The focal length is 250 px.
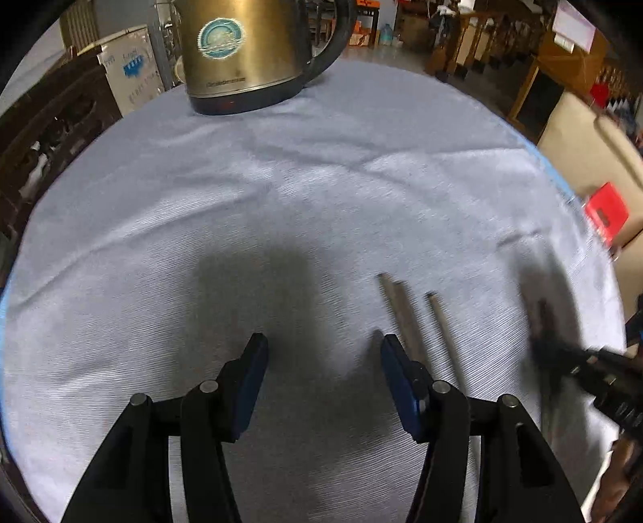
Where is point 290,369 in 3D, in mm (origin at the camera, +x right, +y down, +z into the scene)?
(-16, 56, 119)

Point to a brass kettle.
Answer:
(249, 51)

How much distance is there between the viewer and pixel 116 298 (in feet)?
0.43

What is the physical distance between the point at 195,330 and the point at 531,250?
271 millimetres

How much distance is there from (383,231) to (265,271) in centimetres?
8.1

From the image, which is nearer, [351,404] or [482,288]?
[351,404]

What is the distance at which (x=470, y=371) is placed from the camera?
0.12 m

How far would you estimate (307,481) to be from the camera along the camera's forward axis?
0.09 meters

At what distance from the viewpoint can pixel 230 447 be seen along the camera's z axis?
9.5cm

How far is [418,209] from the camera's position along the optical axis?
174 millimetres

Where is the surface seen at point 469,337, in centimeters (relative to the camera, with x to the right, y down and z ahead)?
(9.2, 4.5, 12.9)

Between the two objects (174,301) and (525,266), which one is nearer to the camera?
(174,301)

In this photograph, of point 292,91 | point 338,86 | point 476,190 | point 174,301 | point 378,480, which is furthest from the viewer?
point 338,86

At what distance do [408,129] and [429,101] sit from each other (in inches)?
4.85

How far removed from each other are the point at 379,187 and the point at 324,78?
0.26 meters

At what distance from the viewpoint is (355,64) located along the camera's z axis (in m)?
0.36

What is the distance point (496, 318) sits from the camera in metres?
0.13

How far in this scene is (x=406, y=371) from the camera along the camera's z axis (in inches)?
3.31
